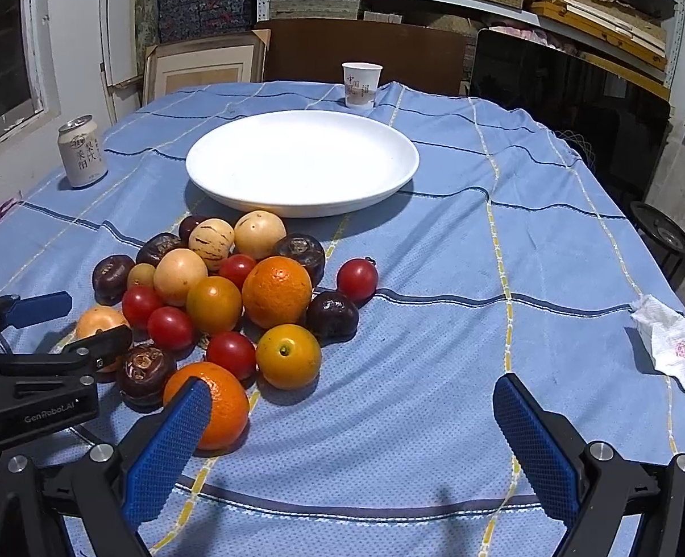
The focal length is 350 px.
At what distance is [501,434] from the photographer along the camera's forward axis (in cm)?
16.8

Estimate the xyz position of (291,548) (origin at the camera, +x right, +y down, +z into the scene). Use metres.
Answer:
(-0.024, 0.122, 0.123)

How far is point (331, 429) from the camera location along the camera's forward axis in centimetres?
17.5

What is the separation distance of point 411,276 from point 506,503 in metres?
0.180

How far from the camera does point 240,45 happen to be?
3.985 ft

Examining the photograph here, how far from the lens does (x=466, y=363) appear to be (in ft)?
0.683

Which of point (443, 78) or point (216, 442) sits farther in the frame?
point (443, 78)

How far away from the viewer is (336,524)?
0.133m

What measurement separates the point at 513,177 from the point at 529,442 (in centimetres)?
41.9

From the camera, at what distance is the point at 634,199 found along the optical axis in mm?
1229

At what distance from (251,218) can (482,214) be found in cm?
23.2

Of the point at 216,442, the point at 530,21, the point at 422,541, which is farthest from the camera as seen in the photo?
the point at 530,21

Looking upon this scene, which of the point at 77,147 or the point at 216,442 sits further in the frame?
the point at 77,147

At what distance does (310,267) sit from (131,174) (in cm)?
32.1

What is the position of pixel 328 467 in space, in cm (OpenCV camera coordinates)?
(-0.8, 9.5, 15.8)

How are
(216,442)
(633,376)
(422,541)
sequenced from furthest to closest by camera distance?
1. (633,376)
2. (216,442)
3. (422,541)

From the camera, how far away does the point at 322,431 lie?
6.87 inches

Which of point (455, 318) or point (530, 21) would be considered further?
point (530, 21)

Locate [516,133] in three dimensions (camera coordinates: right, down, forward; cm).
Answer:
(32.2, -27.1, 55.5)

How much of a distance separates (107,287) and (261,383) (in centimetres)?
14.9

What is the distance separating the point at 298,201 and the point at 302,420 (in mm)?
171

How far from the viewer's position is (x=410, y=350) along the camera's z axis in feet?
0.715

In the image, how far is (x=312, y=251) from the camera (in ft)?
0.854
